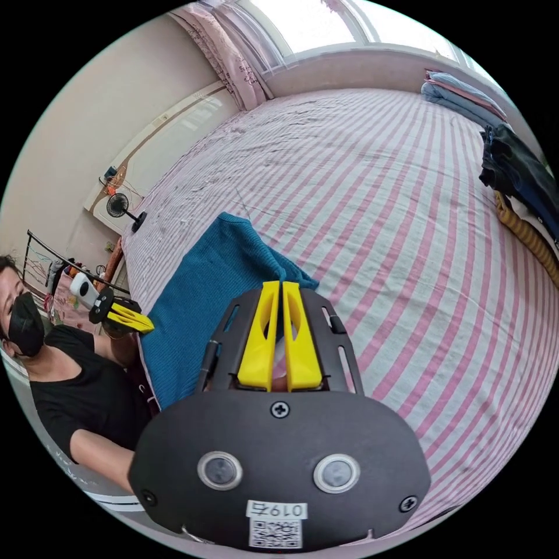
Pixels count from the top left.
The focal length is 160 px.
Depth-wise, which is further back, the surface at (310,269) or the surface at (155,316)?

Looks like the surface at (155,316).

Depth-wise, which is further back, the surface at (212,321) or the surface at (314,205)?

Looks like the surface at (314,205).

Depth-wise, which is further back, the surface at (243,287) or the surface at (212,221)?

Looks like the surface at (212,221).

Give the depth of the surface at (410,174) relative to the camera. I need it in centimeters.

I'd estimate 27.1 cm.

